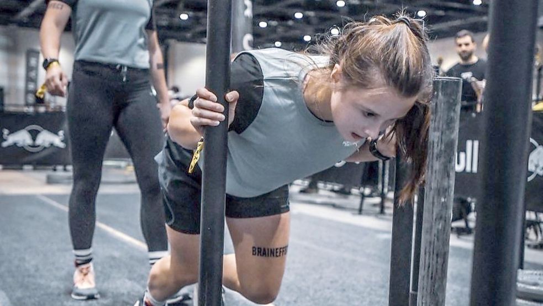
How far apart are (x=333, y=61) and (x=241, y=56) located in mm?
215

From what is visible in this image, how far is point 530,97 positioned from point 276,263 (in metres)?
1.21

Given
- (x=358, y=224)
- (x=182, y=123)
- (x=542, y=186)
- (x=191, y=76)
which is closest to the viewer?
(x=182, y=123)

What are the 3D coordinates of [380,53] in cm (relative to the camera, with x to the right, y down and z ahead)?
(19, -17, 103)

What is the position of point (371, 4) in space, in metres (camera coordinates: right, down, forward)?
(1.87, -2.78, 11.26)

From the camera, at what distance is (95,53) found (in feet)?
6.40

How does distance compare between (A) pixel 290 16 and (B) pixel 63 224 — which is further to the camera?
(A) pixel 290 16

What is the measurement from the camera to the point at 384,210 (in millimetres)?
5266

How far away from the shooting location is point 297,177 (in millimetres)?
1449

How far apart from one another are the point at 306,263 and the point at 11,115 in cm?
477

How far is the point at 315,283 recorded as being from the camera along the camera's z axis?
2.40m

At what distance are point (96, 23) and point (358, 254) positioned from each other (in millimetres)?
1786

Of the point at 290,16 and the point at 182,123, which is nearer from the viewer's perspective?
the point at 182,123

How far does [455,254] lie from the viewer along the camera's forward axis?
3.25m

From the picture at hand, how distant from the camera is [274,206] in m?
1.61

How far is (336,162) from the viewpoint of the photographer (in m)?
1.40

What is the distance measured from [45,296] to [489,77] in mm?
1871

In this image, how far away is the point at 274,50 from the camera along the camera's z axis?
4.48ft

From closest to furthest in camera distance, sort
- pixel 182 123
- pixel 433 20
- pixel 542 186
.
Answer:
pixel 182 123
pixel 542 186
pixel 433 20

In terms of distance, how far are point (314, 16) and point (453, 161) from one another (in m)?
12.6

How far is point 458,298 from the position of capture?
222 cm

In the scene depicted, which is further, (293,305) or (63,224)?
(63,224)

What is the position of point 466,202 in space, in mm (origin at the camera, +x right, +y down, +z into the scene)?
(1377, 351, 4242)
